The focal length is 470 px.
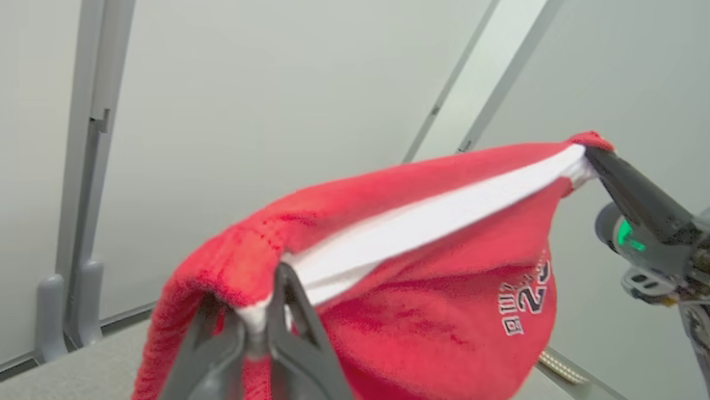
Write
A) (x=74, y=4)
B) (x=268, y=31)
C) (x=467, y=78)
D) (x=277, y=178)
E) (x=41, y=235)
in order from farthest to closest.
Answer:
(x=467, y=78) → (x=277, y=178) → (x=268, y=31) → (x=41, y=235) → (x=74, y=4)

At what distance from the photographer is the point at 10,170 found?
0.369 meters

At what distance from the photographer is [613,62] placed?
35.51 inches

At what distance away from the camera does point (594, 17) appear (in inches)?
35.41

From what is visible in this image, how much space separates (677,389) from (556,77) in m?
0.605

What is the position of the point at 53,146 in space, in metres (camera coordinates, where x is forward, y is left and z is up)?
(0.396, 0.281, 0.050)

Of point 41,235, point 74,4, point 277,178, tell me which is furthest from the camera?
point 277,178

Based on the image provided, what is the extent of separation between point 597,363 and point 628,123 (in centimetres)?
45.4

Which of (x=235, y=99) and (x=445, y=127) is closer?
(x=235, y=99)

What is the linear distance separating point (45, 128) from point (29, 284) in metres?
0.196

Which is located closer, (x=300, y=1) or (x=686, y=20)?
(x=300, y=1)

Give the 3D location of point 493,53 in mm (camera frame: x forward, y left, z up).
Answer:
(987, -264, 286)

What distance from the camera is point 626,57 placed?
0.893m

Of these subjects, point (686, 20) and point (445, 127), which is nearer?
point (686, 20)

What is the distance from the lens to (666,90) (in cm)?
87.8

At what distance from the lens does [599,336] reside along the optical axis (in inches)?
38.46

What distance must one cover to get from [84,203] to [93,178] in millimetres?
31

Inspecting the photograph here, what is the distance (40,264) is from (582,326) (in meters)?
0.950

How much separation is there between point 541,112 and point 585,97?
7.3 centimetres

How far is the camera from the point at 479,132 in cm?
103.0

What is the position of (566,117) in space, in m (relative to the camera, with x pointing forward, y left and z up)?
(0.951, -0.383, 0.152)

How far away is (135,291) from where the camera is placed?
0.616 m

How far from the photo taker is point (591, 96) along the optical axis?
3.045 ft
